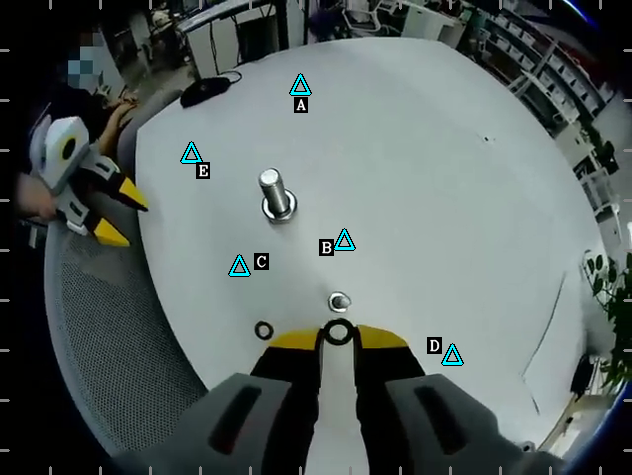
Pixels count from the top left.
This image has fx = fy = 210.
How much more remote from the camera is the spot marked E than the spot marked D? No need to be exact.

7 cm

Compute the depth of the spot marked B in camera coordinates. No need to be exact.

22 cm

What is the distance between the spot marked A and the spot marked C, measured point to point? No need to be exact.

33 cm

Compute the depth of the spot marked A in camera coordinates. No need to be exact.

31 cm

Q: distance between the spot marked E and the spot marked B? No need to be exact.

27 cm

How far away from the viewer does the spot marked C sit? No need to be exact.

21 cm

